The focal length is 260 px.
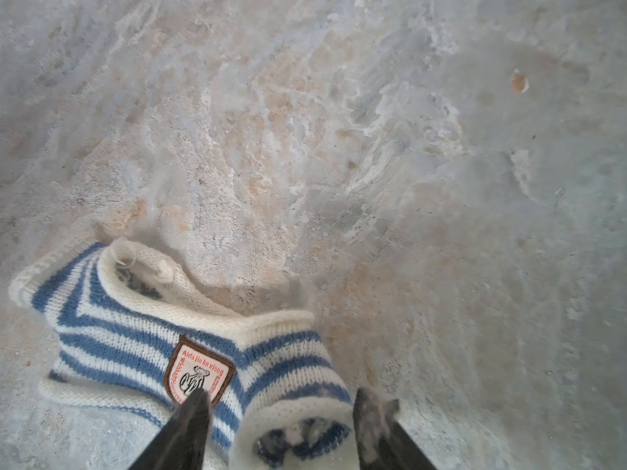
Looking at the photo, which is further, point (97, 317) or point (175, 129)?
point (175, 129)

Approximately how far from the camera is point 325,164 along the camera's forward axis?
0.153 metres

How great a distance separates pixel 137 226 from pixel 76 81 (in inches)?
4.51

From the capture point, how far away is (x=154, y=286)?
14.1cm

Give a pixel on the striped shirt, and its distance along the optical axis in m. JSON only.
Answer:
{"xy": [125, 337], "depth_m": 0.127}

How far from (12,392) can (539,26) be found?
368mm

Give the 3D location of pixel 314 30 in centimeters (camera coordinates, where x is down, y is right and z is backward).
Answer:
(-11.1, -0.2, -16.4)

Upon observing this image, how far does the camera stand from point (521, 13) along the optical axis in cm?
15.7

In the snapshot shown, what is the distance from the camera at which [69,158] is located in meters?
0.166

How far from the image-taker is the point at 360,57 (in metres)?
0.160

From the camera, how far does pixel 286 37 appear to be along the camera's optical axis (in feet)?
0.542

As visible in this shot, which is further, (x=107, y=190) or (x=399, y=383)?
(x=107, y=190)

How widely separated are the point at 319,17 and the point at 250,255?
0.450 ft

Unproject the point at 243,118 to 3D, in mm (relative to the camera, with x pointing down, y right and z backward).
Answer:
(-66, -44, -160)

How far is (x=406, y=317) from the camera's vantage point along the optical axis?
0.139 meters

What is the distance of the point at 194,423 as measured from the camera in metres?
0.070

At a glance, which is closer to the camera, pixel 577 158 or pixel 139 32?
pixel 577 158

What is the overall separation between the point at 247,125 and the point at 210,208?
2.05 inches
